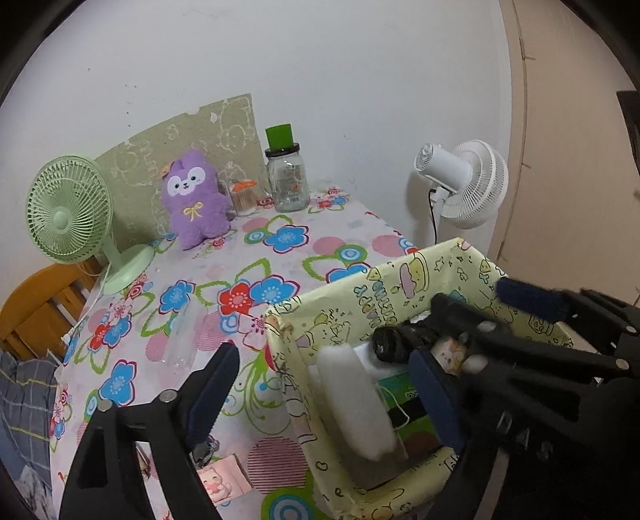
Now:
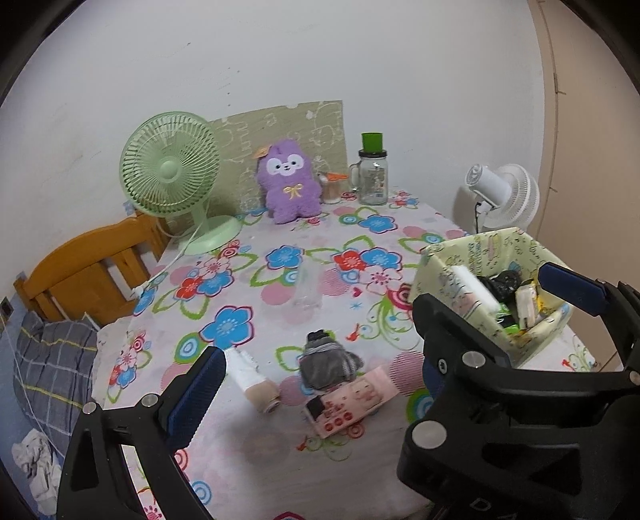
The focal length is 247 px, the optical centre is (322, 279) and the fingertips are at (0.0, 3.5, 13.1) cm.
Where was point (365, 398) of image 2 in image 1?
[212, 490]
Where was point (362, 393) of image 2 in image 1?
[209, 484]
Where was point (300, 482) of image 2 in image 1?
out of view
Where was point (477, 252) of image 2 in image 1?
[378, 294]
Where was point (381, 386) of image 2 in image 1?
[231, 478]
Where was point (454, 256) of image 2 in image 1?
[328, 311]
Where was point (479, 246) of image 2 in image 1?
[379, 286]
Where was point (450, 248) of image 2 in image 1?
[314, 303]
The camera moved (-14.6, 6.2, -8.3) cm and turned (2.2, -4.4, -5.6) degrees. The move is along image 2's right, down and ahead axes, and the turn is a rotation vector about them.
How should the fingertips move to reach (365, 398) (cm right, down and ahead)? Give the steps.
Same point in image 1: (212, 490)
Lens distortion: too large to triangulate
Depth ≈ 22.4 cm
Right of the camera ≈ 4.3 cm
Down from the camera ≈ 11.9 cm
From the fingertips = (right, down, depth) - fingertips = (4.3, 11.9, 22.4) - (0.0, 3.5, 13.1) = (4.3, 8.4, 9.3) cm
Between the fingers? no
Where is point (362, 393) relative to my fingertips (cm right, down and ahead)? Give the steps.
Same point in image 1: (209, 484)
Lens distortion: too large to triangulate
Depth ≈ 22.9 cm
Right of the camera ≈ 4.1 cm
Down from the camera ≈ 11.5 cm
From the fingertips = (right, down, depth) - fingertips = (4.1, 11.5, 22.9) - (0.0, 3.5, 13.1) = (4.1, 8.0, 9.8) cm
Between the fingers? no
